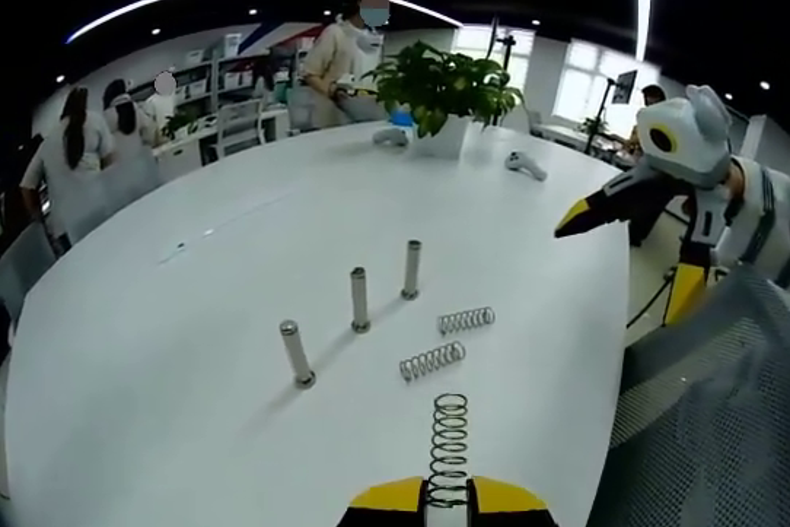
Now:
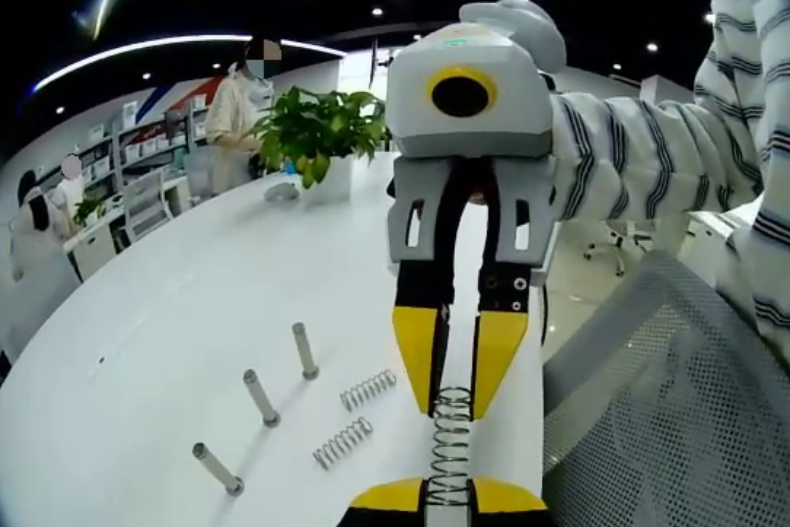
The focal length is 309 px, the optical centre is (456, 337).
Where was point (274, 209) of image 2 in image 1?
[381, 151]
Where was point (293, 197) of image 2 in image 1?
[402, 144]
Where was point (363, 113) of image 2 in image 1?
[487, 79]
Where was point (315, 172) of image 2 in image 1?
[431, 125]
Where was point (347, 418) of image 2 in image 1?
[440, 340]
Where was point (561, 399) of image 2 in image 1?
[640, 381]
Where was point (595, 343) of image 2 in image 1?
[679, 338]
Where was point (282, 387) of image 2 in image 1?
[375, 300]
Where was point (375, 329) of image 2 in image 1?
[478, 272]
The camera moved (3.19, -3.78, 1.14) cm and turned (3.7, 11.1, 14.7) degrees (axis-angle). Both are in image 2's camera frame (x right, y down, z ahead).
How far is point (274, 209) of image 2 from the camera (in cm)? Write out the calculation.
In image 1: (381, 151)
Lens distortion: too large to triangulate
Depth ~ 68.1 cm
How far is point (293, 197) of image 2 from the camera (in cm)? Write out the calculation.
In image 1: (402, 144)
Lens distortion: too large to triangulate
Depth ~ 76.1 cm
